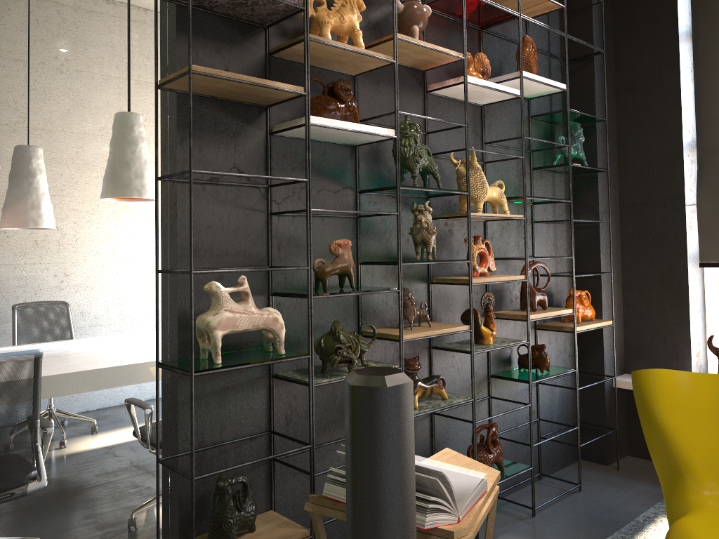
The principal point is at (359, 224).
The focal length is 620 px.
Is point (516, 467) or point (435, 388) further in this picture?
point (516, 467)

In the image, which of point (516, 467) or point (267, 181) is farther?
point (516, 467)

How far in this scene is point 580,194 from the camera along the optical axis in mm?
4257

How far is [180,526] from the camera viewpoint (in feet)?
7.45

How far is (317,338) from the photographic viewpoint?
2733 mm

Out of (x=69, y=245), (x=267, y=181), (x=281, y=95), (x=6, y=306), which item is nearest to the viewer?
(x=6, y=306)

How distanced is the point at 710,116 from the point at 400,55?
223cm

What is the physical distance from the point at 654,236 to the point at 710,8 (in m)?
1.49

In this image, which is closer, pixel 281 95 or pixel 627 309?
pixel 281 95

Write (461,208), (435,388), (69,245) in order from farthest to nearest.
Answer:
1. (461,208)
2. (435,388)
3. (69,245)

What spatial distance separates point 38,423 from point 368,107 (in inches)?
75.1

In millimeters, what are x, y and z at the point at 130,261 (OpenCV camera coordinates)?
(-831, 134, 2252)

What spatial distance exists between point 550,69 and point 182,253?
2.90m

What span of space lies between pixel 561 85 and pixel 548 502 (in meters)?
2.40

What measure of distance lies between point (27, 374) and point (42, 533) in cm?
52

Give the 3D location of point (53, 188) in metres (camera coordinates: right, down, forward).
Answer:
(-1.03, -0.12, 2.09)

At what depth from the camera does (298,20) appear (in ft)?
8.97

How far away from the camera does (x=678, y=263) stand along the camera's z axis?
4.06 m

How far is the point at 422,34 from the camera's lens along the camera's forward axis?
130 inches

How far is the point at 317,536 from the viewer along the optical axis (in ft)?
6.97

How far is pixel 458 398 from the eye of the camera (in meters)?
2.99

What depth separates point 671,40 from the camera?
411cm

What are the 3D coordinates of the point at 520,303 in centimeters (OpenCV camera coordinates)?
(94, 46, 361)
